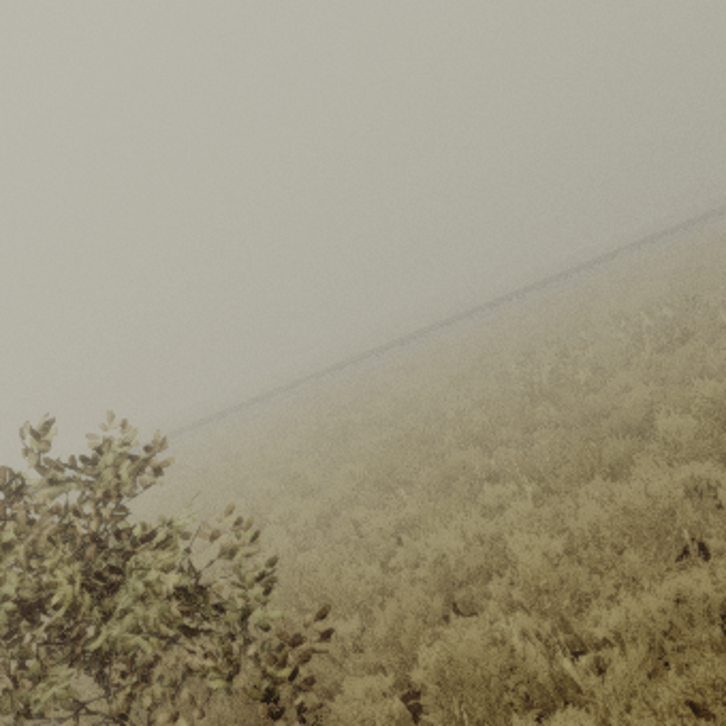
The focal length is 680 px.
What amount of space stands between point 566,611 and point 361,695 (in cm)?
175

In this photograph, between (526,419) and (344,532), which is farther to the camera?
(526,419)

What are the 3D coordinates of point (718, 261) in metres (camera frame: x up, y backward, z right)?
(2.62, -19.20, 9.22)

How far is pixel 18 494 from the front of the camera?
4710 mm

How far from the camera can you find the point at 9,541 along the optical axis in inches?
182

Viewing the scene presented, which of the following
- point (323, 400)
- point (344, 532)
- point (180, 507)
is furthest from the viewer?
point (323, 400)

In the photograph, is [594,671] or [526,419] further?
[526,419]

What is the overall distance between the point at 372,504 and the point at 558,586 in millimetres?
4755

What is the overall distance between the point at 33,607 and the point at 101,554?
62 cm

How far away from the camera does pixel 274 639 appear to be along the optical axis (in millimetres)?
6258

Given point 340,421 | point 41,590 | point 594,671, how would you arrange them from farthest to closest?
point 340,421 → point 594,671 → point 41,590

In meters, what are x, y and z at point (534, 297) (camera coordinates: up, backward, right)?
(2.57, -28.83, 6.82)

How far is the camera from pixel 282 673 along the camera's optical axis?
183 inches

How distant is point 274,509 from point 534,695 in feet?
21.7

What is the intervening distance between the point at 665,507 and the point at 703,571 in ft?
4.00

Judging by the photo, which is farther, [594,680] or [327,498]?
[327,498]

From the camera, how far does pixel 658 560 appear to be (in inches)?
238

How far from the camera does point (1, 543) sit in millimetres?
4207

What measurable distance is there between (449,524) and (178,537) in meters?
3.26

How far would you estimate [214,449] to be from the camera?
70.4ft

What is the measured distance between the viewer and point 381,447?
13.6m

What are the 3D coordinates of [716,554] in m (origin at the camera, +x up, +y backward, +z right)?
(-1.59, -5.95, 2.86)

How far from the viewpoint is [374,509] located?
10186 mm
